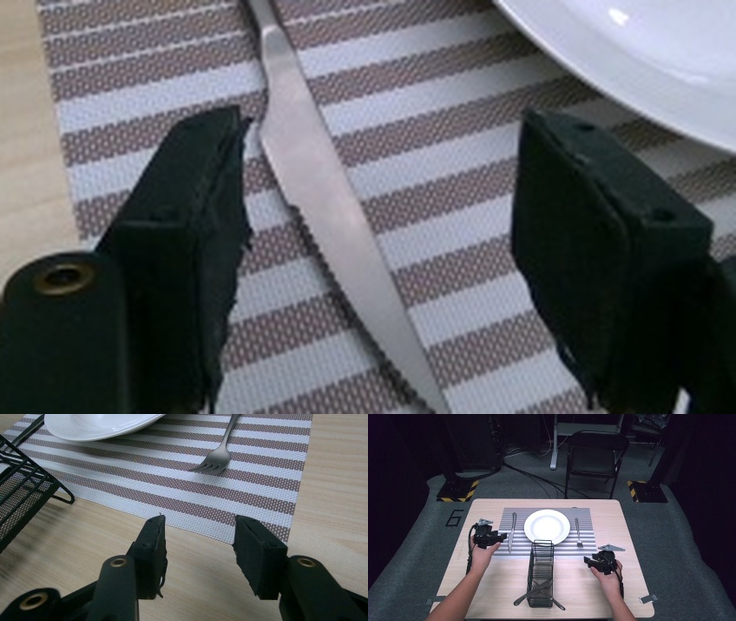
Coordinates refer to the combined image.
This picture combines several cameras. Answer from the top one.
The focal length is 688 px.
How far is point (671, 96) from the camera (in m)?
0.200
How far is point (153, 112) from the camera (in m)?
0.208
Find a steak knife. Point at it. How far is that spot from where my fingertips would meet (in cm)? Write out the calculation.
Where the fingertips would meet: at (384, 175), depth ≈ 11.4 cm
Steak knife: at (313, 179), depth ≈ 20.1 cm
Forward = object depth − fingertip depth = 20.1 − 11.4 = 8.7 cm
Right of the fingertips ≈ -1.3 cm
Down from the fingertips ≈ 0.7 cm
Straight-line distance = √(forward² + right² + down²) = √(8.7² + (-1.3)² + 0.7²) = 8.8 cm
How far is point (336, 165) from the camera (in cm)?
20.4
